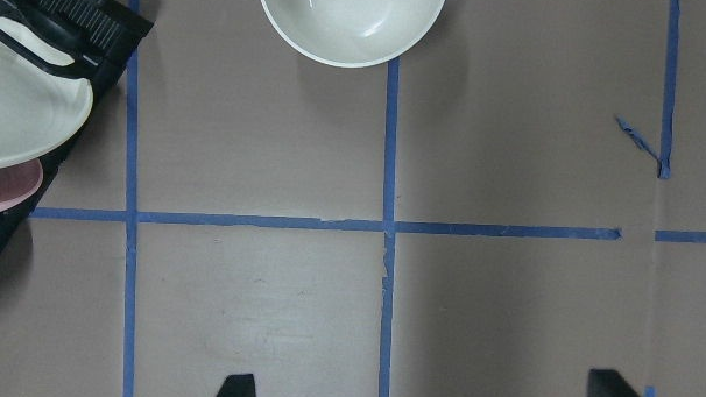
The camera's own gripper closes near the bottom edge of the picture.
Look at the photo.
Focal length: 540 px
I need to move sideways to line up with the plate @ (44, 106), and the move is 0.30 metres left.
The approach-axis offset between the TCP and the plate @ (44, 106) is 0.31 metres.
